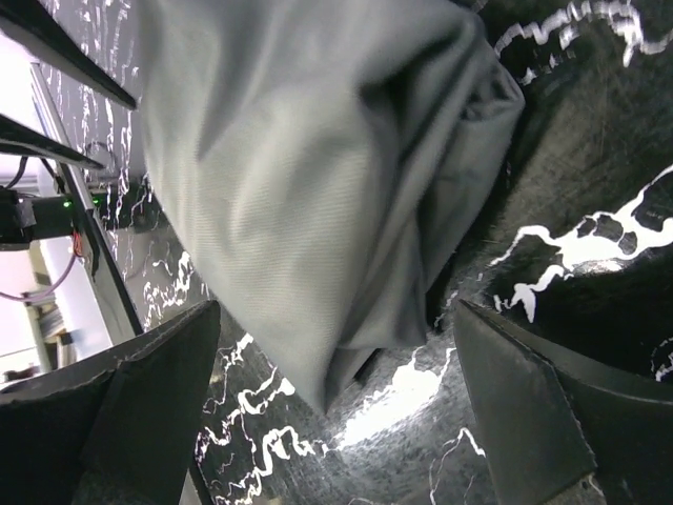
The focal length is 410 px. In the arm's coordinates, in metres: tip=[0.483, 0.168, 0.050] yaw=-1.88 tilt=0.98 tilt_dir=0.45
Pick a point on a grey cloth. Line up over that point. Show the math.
Grey cloth: at (328, 137)
Where the gripper would land: (348, 306)
Offset right in the image ~ 0.008 m (as if seen from straight overhead; perspective puts the point's pixel left of the landing spot)
Offset up in the image ~ 0.059 m
Image right, in the arm's axes = (cos(yaw), sin(yaw)) = (cos(-1.88), sin(-1.88)) = (-0.304, -0.953)
Image up, in the arm's axes = (-sin(yaw), cos(yaw)) = (0.953, -0.304)
Move = offset right * image right + offset up * image up = 0.008 * (-0.304, -0.953) + 0.059 * (0.953, -0.304) = (0.054, -0.026) m
Target = tip + move = (0.483, 0.168) + (0.054, -0.026) = (0.537, 0.142) m
Distance to move = sqrt(0.054**2 + (-0.026)**2) = 0.060 m
Lined up to begin with (within 0.02 m)? 0.060 >= 0.02, so no
